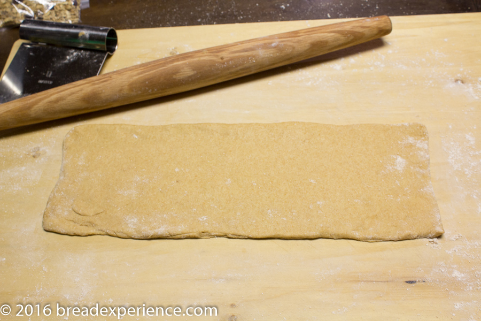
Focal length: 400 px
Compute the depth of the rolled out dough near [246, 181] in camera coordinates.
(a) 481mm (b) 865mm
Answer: a
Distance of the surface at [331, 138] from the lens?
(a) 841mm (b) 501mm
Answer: b
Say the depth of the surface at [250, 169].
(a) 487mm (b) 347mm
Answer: a
